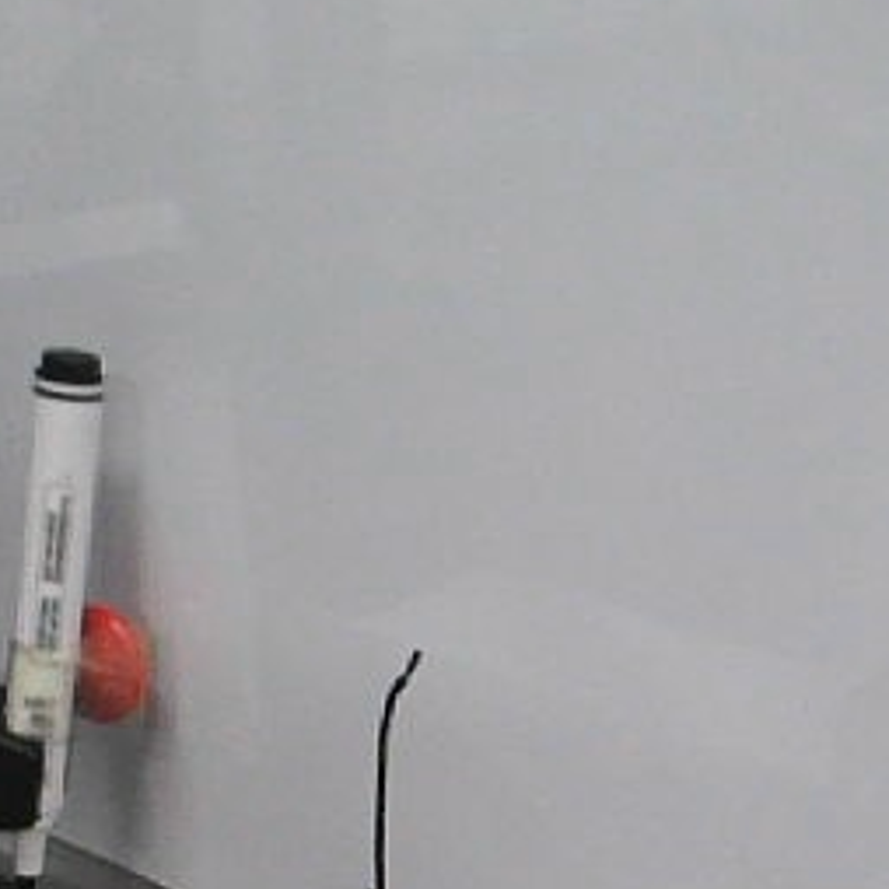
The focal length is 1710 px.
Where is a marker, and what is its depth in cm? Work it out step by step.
Position in the image: (64, 453)
Endpoints: (26, 887), (72, 350)
Span in the image = √((72 - 26)² + (887 - 350)²) = 539 px
Real span ≈ 12.7 cm
Depth = focal length · real span / span in the image = 1710 · 12.7 / 539 = 40.3 cm
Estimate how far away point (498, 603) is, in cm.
34.2
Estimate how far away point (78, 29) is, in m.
0.36
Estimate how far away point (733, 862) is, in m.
0.33
